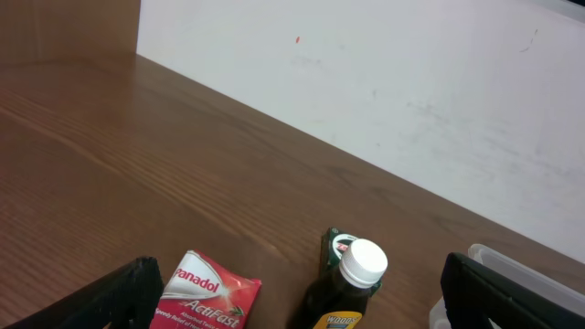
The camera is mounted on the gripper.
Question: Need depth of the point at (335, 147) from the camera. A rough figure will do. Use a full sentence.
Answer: Relative to the camera, the point at (335, 147) sits at a depth of 62 cm.

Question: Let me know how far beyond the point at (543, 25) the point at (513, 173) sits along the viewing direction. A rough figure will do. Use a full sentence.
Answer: From the camera, the point at (513, 173) is more distant than the point at (543, 25) by 9 cm.

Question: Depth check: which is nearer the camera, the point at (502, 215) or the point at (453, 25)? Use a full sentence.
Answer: In this photo, of the point at (502, 215) and the point at (453, 25), the one closer to the camera is the point at (453, 25).

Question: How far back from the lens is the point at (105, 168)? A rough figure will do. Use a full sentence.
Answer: The z-distance from the camera to the point at (105, 168) is 35 cm.

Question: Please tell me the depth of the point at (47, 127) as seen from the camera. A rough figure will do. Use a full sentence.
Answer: The camera sees the point at (47, 127) at a depth of 37 cm.

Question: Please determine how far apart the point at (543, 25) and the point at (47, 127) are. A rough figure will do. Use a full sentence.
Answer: Taking depth into account, the point at (543, 25) and the point at (47, 127) are 72 cm apart.

